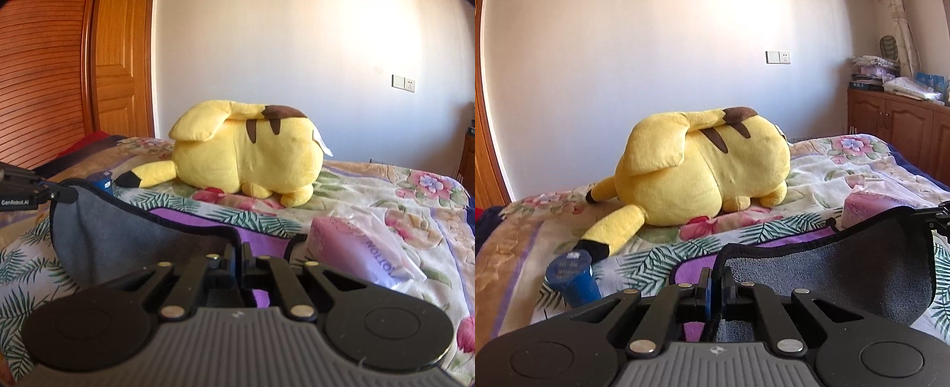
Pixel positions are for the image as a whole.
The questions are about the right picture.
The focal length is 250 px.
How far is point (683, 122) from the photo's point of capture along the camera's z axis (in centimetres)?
47.3

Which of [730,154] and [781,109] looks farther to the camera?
[781,109]

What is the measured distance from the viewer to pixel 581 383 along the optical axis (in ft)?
0.126

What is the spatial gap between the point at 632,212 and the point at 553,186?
1.316 m

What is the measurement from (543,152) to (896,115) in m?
2.182

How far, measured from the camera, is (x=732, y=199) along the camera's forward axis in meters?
0.514

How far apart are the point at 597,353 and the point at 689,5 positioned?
5.264 ft

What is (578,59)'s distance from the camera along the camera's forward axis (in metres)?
1.139

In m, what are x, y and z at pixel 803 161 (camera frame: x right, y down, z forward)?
(0.284, -0.105, 0.752)

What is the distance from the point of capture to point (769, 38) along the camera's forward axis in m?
1.327

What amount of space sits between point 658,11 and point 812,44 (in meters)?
1.002

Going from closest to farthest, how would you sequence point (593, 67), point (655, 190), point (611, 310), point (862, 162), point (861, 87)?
1. point (611, 310)
2. point (655, 190)
3. point (862, 162)
4. point (593, 67)
5. point (861, 87)

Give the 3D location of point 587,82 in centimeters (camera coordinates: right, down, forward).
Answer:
(-72.0, -65.2, 121.2)

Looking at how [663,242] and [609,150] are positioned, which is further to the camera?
[609,150]

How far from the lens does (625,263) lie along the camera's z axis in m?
0.368

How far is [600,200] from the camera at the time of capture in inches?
23.54

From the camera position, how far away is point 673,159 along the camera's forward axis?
43.6cm
